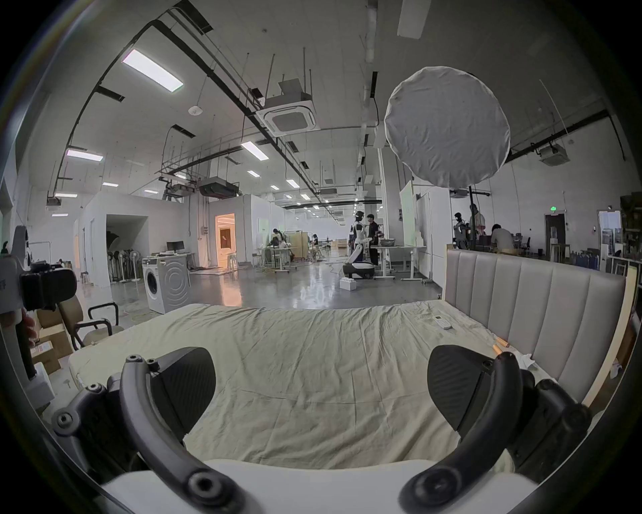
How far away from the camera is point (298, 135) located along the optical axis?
6.380 m

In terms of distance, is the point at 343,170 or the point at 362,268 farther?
the point at 343,170

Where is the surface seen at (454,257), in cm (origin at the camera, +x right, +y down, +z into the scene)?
(80.5, 0.2, 96.8)

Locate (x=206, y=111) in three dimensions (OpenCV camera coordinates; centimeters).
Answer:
(-354.5, -449.3, 401.4)

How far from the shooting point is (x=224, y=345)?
0.727 m

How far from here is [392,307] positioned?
3.690 feet

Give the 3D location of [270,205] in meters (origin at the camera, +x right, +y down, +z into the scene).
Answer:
(-2.267, -2.305, 8.114)

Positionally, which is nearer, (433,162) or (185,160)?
(433,162)

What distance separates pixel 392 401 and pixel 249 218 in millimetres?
7661

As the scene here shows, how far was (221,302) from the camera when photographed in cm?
294.6

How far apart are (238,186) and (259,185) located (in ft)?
3.174

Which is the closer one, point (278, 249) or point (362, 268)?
point (362, 268)

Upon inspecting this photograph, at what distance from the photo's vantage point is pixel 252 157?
688.9cm

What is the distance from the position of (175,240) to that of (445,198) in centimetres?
867.7

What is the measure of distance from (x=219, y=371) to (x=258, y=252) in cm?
706.2

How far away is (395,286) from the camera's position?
3.313 m

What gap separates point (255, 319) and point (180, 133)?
7634 mm

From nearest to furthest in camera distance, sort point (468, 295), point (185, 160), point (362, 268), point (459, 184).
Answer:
point (468, 295) < point (459, 184) < point (362, 268) < point (185, 160)

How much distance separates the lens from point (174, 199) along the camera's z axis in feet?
21.184

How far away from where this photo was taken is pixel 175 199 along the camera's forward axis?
6441 mm

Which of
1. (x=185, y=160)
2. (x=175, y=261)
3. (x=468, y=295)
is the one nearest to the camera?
(x=468, y=295)

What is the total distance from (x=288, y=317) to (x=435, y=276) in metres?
2.990

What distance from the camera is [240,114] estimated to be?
176.96 inches
